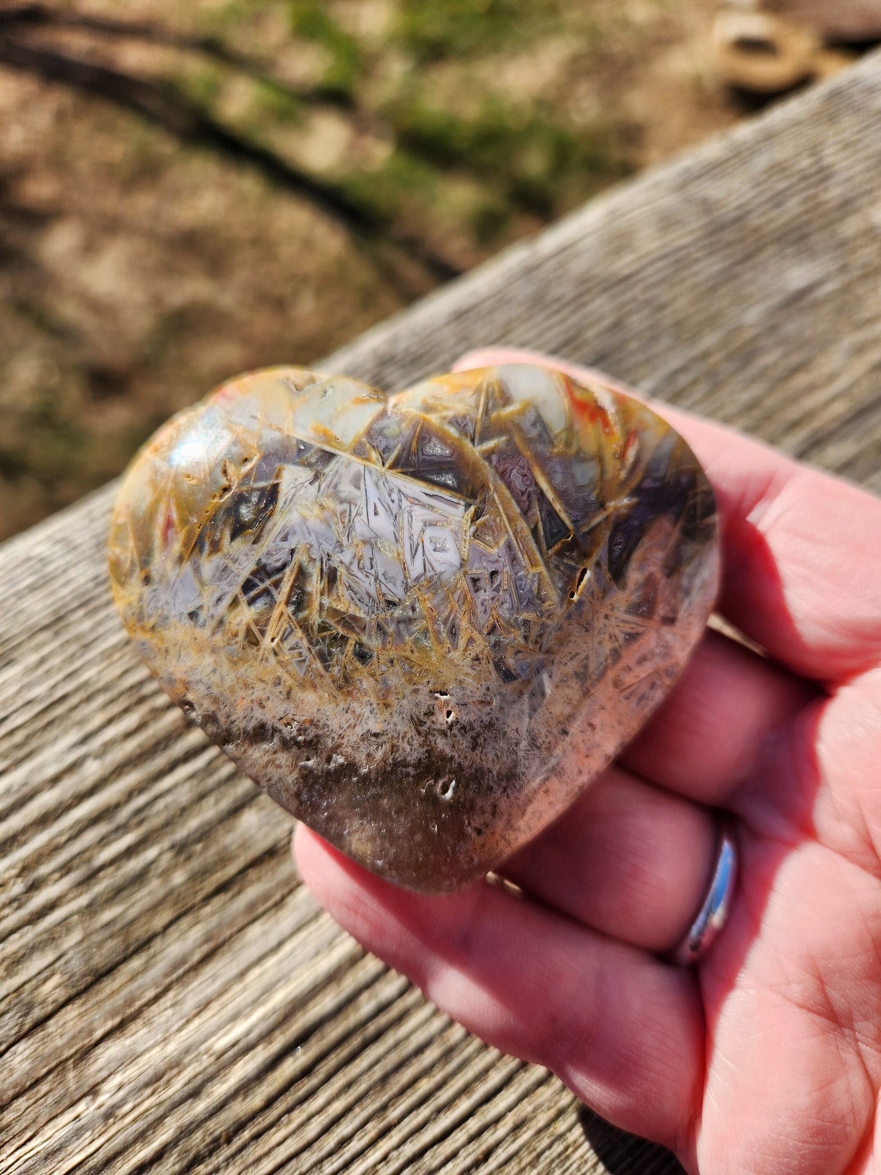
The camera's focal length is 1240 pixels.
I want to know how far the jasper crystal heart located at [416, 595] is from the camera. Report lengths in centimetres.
Close to 14.8 centimetres.
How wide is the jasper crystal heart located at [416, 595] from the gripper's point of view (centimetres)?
My estimate is 7.2 centimetres.
